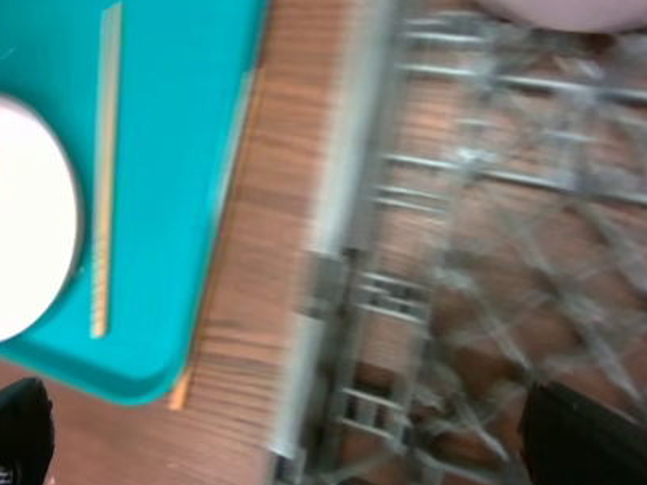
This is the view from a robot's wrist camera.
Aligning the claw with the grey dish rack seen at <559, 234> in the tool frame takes 15.0 centimeters to the right and 5.7 centimeters down.
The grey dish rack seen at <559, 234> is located 24.5 centimeters from the end effector's fingertips.
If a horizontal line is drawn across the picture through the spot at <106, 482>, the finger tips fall above it.
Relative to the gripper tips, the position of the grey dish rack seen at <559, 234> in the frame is higher.
